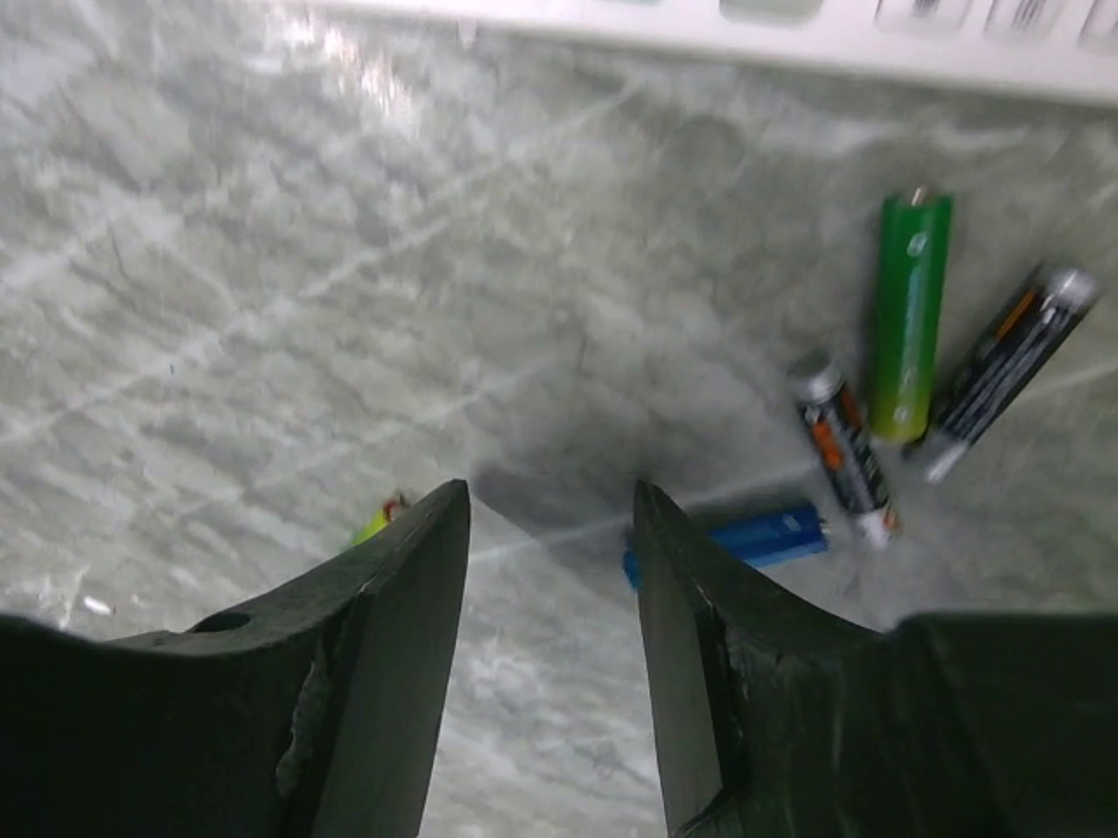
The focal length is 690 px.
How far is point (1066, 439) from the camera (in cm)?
12.9
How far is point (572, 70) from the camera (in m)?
0.109
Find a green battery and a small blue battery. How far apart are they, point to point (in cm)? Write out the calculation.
Green battery: pixel (914, 217), depth ≈ 10.5 cm
Small blue battery: pixel (778, 536), depth ≈ 14.4 cm
Offset across the image ≈ 5.7 cm
Depth offset = 14.4 - 10.5 = 3.9 cm
Total distance = √(offset across the image² + depth offset²) = √(5.7² + 3.9²) = 6.9 cm
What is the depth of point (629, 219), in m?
0.120
